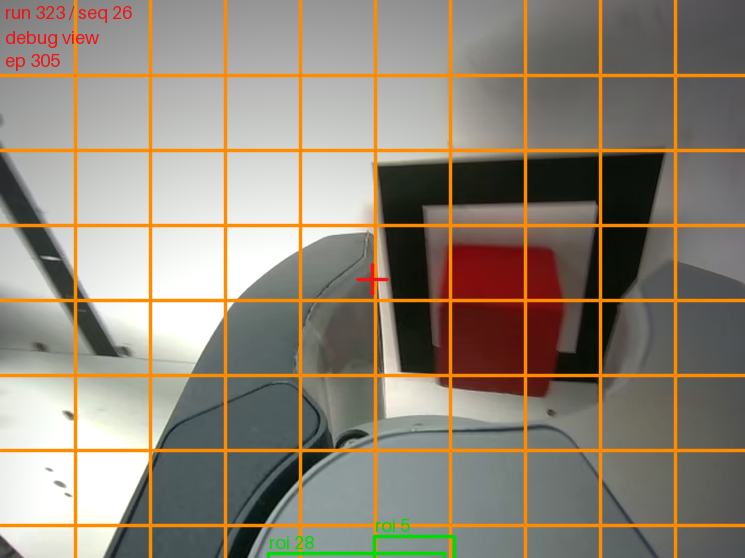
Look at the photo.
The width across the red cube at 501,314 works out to 4.0cm.
